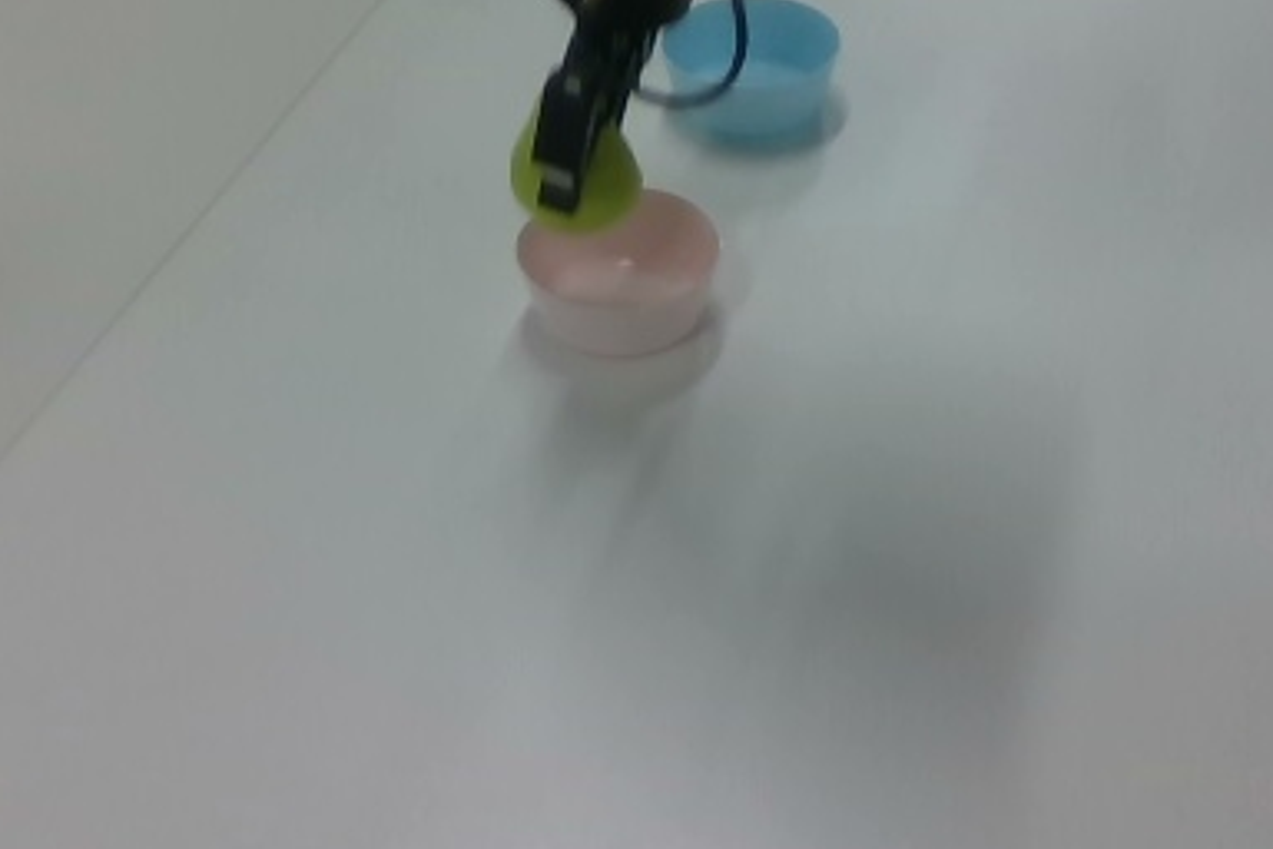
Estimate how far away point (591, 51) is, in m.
1.031
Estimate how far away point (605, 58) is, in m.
1.031
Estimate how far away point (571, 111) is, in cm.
101.9
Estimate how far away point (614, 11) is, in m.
1.014
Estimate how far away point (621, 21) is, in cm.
101.6
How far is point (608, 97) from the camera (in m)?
1.055
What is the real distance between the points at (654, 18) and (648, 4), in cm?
1.0
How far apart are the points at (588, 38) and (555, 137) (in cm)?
5.3
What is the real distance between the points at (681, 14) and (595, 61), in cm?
5.0
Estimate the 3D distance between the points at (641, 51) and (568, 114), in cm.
7.8
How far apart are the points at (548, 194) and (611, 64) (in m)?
0.084
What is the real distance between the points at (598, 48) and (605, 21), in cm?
1.6
